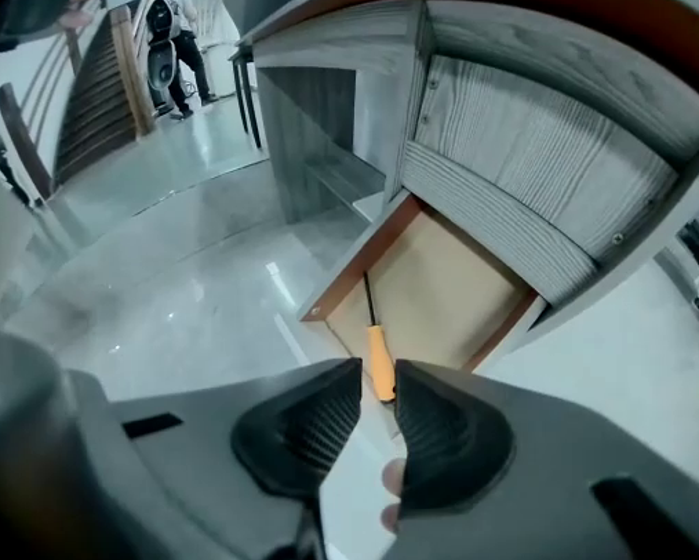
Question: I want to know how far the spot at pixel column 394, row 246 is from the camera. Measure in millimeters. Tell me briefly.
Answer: Somewhere near 281 mm.

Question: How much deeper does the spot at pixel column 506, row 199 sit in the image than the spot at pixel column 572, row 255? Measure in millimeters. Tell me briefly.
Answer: Roughly 29 mm farther from the camera.

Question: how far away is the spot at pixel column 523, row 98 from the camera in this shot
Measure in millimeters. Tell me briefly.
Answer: Estimated at 74 mm.

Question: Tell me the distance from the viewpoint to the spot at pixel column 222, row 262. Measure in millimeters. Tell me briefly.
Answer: About 847 mm from the camera.

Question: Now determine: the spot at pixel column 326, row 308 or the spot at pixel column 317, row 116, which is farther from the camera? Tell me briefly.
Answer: The spot at pixel column 317, row 116 is further away.

